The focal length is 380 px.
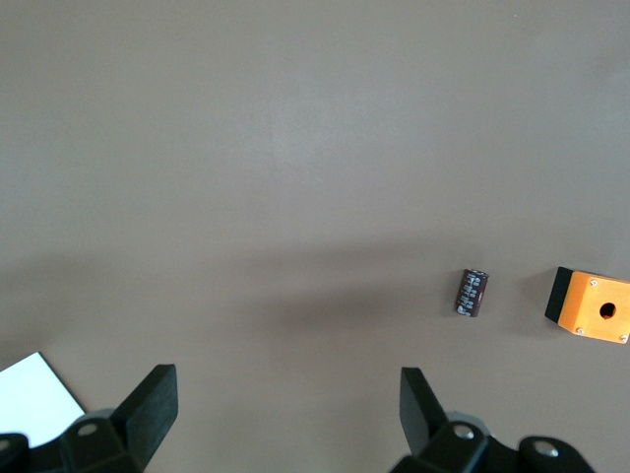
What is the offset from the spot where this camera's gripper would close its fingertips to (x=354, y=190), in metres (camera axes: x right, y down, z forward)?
(0.062, -0.125, 0.359)

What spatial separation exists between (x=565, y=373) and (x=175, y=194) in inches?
24.52

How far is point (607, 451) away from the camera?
57.7 cm

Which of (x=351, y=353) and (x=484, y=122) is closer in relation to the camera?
(x=484, y=122)

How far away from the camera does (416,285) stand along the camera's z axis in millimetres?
542

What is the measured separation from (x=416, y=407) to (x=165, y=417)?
91 millimetres

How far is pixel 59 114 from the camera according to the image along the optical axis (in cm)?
51.2

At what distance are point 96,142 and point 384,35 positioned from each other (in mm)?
411

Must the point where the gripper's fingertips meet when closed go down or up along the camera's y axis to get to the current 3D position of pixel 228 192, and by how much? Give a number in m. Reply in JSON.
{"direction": "up", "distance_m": 0.122}

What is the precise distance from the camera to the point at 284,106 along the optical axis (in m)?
0.51

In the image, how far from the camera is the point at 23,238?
538mm

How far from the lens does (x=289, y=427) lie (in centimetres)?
57.7

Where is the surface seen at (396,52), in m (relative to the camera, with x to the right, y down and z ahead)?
(0.103, -0.242, 0.496)

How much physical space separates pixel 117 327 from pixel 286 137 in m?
0.37

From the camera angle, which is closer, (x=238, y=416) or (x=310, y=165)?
(x=310, y=165)

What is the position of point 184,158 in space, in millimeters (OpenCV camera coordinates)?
(-181, -109, 519)

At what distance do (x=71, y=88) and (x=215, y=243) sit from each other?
0.925ft

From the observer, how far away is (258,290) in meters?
0.55

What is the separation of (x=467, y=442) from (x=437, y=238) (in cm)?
45.4

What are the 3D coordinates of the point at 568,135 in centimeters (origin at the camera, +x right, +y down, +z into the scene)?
(33.9, -13.8, 50.9)

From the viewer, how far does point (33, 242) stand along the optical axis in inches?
21.21

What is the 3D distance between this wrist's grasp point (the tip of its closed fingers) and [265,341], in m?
0.41

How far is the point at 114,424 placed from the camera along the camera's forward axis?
4.46 inches

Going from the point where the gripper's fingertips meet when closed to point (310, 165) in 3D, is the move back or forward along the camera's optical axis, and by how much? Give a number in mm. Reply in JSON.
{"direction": "forward", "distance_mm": 355}
